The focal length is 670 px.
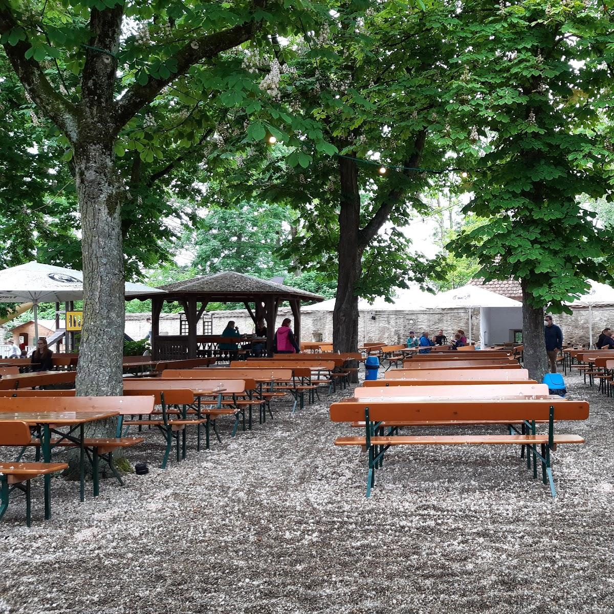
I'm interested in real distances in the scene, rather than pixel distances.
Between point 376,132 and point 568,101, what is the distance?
3.24 m

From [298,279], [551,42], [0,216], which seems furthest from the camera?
[298,279]

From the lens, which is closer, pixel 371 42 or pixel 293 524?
pixel 293 524

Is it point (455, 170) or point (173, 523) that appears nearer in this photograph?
point (173, 523)

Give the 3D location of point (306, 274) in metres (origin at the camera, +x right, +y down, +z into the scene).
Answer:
(-0.04, -1.84, 37.66)

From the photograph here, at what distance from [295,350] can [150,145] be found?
28.7 ft

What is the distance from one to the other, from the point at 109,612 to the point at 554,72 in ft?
30.2

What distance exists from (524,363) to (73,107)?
8.22 metres

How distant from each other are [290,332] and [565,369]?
8.92m

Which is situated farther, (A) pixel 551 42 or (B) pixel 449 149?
(B) pixel 449 149

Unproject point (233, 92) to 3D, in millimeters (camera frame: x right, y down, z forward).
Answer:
(-655, -1916, 5945)

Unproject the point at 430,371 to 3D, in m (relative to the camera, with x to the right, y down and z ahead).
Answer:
(1.79, 0.93, 9.67)

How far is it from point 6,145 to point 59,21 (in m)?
3.60

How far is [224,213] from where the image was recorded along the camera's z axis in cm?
3700

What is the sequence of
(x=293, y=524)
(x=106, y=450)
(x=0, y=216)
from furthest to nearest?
(x=0, y=216), (x=106, y=450), (x=293, y=524)

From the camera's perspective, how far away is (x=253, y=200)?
1630 centimetres

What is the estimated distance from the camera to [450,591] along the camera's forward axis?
3564 mm

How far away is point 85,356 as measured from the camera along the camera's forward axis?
6492 mm

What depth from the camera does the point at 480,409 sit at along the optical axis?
5.73m

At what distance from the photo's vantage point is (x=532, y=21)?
33.4 ft

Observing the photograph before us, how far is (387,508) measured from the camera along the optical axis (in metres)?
5.27

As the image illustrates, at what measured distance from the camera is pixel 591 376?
559 inches

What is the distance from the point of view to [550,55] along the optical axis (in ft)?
33.8
